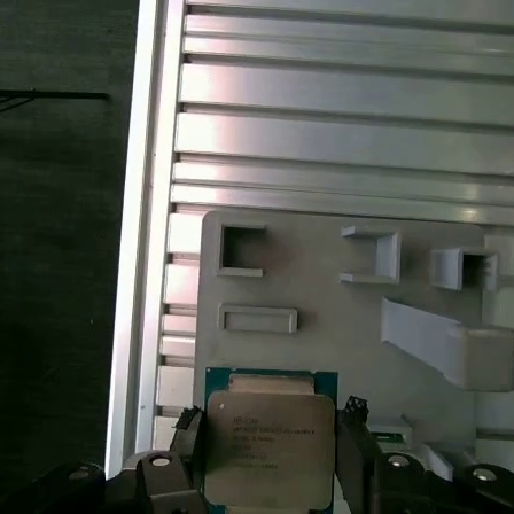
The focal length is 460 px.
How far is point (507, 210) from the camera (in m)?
0.354
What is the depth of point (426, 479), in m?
0.105
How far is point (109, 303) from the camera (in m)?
1.196
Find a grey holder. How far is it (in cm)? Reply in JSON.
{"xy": [476, 358], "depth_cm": 20.8}
